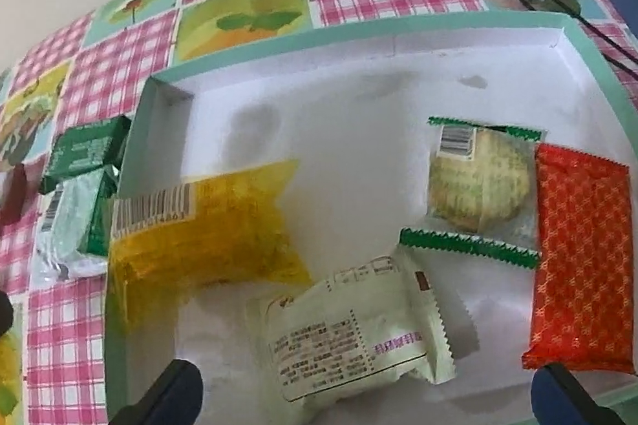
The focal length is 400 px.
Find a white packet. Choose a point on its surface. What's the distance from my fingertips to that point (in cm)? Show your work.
Where the fingertips would meet: at (367, 356), depth ≈ 12.9 cm
White packet: at (357, 328), depth ≈ 16.0 cm
Forward = object depth - fingertip depth = 16.0 - 12.9 = 3.1 cm
Right of the fingertips ≈ -0.4 cm
Down from the fingertips ≈ -0.3 cm
Straight-line distance = √(forward² + right² + down²) = √(3.1² + (-0.4)² + (-0.3)²) = 3.1 cm
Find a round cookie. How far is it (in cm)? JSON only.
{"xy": [479, 179], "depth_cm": 17.6}
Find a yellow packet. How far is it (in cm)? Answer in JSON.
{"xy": [208, 238], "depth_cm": 15.4}
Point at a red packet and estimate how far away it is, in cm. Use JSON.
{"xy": [583, 257], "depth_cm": 16.9}
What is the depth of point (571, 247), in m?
0.17
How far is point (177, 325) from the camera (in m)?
0.19
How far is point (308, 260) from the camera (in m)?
0.19
